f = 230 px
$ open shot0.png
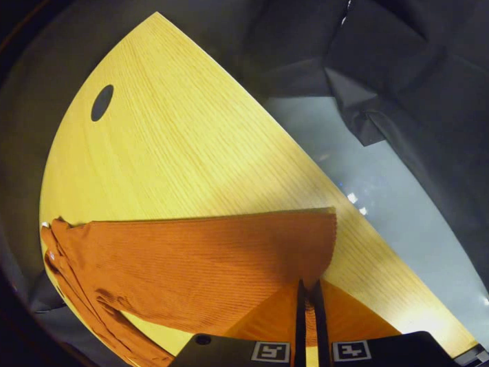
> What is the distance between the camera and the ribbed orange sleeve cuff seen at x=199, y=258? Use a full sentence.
The ribbed orange sleeve cuff seen at x=199, y=258 sits 142 millimeters from the camera.
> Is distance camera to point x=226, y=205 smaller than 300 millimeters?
Yes.
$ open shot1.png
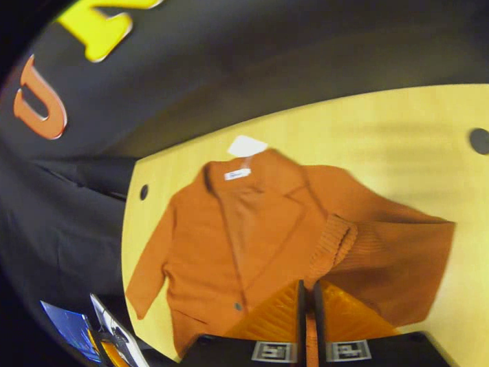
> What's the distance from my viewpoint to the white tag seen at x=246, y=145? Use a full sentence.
The camera depth at the white tag seen at x=246, y=145 is 450 millimeters.
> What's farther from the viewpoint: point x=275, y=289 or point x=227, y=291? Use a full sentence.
Checking point x=275, y=289 against point x=227, y=291, the farther from the camera turns out to be point x=227, y=291.
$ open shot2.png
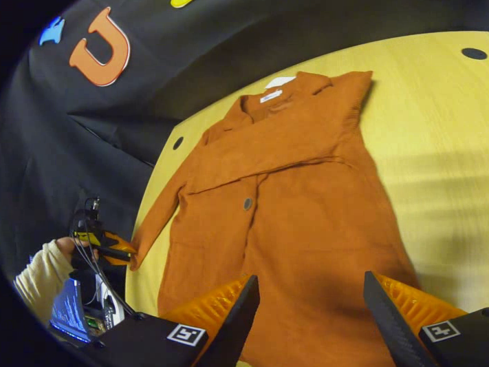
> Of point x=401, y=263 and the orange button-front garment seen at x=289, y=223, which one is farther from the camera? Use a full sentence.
Seen from the camera, of the orange button-front garment seen at x=289, y=223 and point x=401, y=263 the further one is the orange button-front garment seen at x=289, y=223.
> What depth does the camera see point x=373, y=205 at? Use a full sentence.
The distance between the lens and point x=373, y=205 is 201 millimeters.
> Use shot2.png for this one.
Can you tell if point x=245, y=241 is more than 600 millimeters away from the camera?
No.
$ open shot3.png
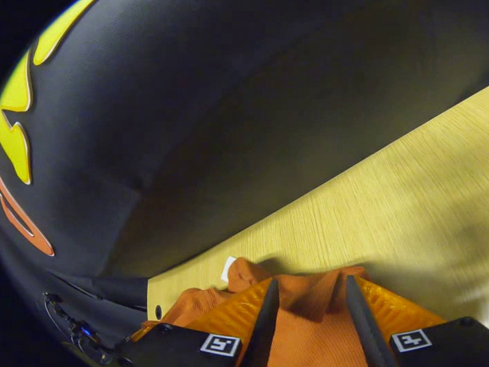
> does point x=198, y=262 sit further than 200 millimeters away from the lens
Yes.
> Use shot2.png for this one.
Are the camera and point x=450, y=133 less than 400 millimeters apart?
Yes.
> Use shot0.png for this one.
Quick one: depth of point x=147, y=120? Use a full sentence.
Point x=147, y=120 has a depth from the camera of 178 millimeters.
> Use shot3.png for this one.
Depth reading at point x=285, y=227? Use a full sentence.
Seen from the camera, point x=285, y=227 lies at a depth of 250 millimeters.
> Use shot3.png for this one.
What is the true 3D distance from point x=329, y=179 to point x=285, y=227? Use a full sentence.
distance from point x=329, y=179 to point x=285, y=227 is roughly 82 millimeters
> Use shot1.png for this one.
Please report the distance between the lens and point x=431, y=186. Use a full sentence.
Relative to the camera, point x=431, y=186 sits at a depth of 228 millimeters.
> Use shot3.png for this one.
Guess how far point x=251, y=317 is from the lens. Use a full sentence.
Point x=251, y=317 lies at roughly 91 millimeters from the camera.
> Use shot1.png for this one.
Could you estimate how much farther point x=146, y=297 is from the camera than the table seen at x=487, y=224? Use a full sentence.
Along the viewing axis, point x=146, y=297 lies beyond the table seen at x=487, y=224 by 351 millimeters.
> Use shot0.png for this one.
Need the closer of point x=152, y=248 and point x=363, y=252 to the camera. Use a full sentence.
Checking point x=152, y=248 against point x=363, y=252, the one with less depth is point x=363, y=252.
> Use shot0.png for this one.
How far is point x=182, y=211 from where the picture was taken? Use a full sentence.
In camera coordinates, point x=182, y=211 has a depth of 148 millimeters.
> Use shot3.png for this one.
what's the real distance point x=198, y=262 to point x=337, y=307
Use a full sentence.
Between point x=198, y=262 and point x=337, y=307, the distance is 266 millimeters.
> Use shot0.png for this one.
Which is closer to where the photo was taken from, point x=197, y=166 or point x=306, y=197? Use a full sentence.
Looking at point x=197, y=166 and point x=306, y=197, the camera sits closer to point x=306, y=197.
